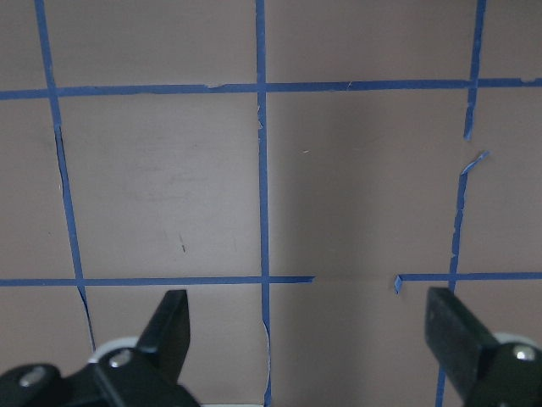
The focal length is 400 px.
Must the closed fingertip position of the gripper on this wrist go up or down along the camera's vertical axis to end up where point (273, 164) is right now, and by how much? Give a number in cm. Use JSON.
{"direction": "up", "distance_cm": 8.4}

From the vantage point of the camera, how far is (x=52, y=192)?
1.564 ft

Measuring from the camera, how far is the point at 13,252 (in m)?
0.50

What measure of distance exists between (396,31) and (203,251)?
0.34m

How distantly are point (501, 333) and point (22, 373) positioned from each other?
0.58 m

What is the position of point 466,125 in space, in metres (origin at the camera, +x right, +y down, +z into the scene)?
(0.217, -0.088, 0.456)

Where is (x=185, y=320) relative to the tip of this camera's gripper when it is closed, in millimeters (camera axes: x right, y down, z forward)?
(-44, 3, -21)

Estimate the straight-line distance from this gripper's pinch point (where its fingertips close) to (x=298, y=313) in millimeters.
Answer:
377

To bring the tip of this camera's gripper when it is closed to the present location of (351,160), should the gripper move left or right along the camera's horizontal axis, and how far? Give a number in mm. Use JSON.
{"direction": "right", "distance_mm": 76}

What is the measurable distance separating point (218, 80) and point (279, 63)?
2.74 inches

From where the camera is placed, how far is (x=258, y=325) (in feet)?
1.72

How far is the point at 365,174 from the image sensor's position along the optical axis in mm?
471

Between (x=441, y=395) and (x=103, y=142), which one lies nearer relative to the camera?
(x=103, y=142)

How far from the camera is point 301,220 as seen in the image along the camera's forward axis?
1.596 ft

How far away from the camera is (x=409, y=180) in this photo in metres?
0.47

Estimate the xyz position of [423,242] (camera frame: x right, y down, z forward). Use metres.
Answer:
(0.180, 0.049, 0.493)

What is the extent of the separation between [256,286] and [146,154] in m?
0.21

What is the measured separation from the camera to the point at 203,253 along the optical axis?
498 millimetres

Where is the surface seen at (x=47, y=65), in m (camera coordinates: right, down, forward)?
(-0.257, -0.152, 0.439)

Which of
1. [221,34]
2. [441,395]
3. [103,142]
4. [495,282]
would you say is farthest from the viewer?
[441,395]

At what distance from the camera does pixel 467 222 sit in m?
0.49

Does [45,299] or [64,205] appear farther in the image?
[45,299]

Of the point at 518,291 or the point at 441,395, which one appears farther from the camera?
the point at 441,395

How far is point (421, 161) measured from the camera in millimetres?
467

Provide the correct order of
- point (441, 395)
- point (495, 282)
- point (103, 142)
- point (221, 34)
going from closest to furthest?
point (221, 34), point (103, 142), point (495, 282), point (441, 395)

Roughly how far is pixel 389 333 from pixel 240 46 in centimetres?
40.5

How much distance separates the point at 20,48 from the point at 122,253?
0.843 feet
